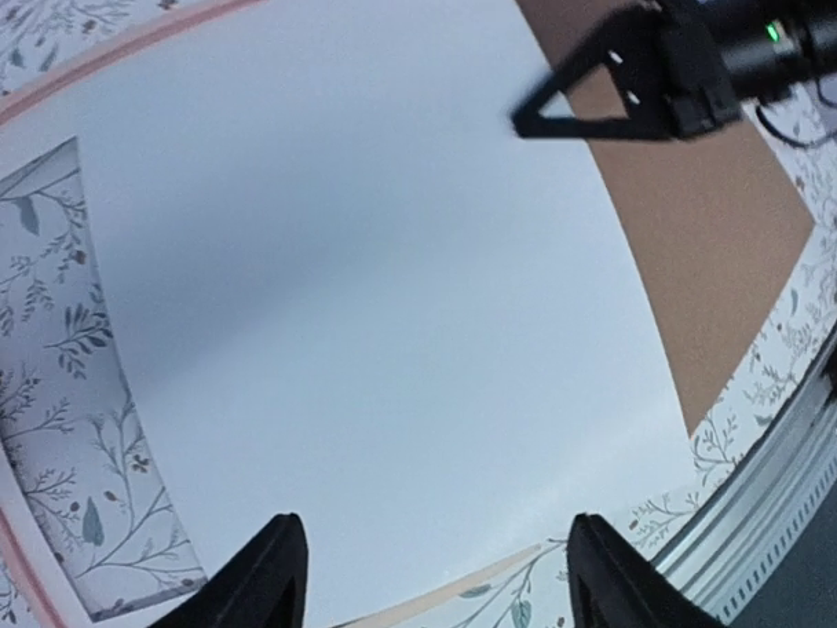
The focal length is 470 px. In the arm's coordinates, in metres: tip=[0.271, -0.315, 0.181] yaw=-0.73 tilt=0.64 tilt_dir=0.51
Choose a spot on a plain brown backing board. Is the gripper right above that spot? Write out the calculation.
Plain brown backing board: pixel (717, 222)
Going straight down, the gripper lands at: (369, 441)
Error right in the image ≈ 0.282 m
Error up in the image ≈ 0.154 m
Image right, in the arm's axes = (cos(yaw), sin(yaw)) = (cos(-0.73), sin(-0.73)) = (0.745, -0.667)
Image up, in the arm's axes = (-sin(yaw), cos(yaw)) = (0.667, 0.745)
Move = error right × image right + error up × image up = 0.282 × (0.745, -0.667) + 0.154 × (0.667, 0.745) = (0.313, -0.073) m
New position = tip + move = (0.271, -0.315) + (0.313, -0.073) = (0.584, -0.388) m
Length of the move = √(0.313² + (-0.073)²) = 0.321 m
Lined up (within 0.02 m)? 0.321 ≥ 0.02, so no
